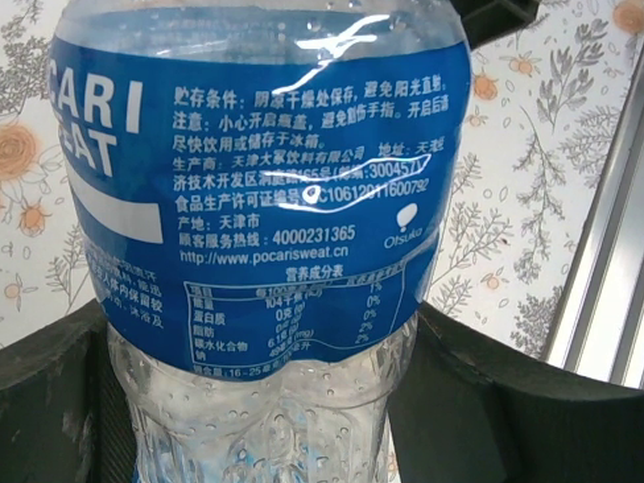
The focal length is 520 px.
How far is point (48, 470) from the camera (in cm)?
7.8
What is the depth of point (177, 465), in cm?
9.8
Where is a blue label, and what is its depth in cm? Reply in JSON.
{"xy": [261, 201], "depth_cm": 6.4}
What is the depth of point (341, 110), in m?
0.062
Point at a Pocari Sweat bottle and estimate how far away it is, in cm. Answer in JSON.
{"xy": [259, 69], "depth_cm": 5.9}
